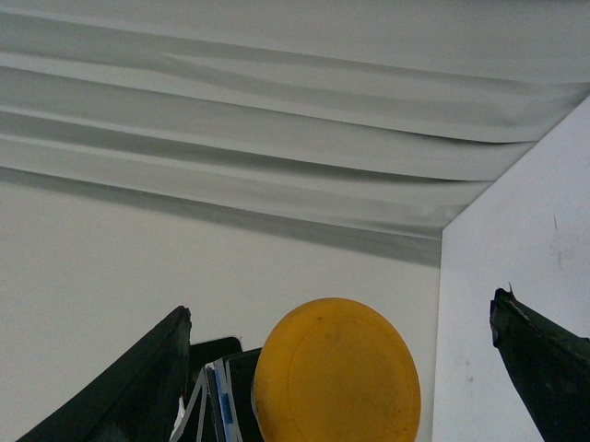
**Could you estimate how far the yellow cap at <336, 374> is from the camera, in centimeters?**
8.2 centimeters

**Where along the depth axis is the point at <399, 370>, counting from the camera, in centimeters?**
8.6 centimeters

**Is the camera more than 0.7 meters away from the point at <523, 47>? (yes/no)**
no

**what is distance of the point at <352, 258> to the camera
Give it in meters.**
0.865 meters

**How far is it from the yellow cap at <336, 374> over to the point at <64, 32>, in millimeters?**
534 millimeters

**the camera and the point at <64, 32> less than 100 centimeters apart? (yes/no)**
yes

